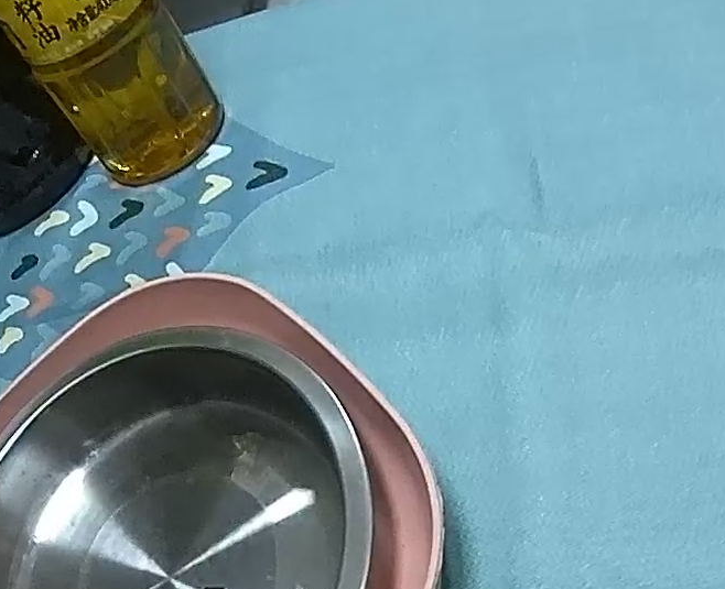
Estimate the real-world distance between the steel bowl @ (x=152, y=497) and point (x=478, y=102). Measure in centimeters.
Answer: 17.1
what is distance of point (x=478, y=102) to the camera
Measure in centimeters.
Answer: 27.7
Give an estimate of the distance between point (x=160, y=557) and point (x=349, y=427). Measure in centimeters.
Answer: 5.9
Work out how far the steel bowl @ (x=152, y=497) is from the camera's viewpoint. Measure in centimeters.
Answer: 18.4
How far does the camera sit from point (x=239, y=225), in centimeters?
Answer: 27.8
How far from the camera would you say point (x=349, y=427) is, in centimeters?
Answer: 15.4
